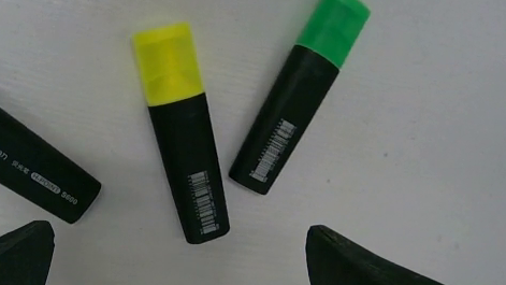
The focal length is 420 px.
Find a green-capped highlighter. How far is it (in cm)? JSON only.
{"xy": [323, 44], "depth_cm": 20.0}
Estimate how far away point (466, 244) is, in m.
0.281
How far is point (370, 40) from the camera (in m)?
0.223
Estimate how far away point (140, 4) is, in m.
0.187
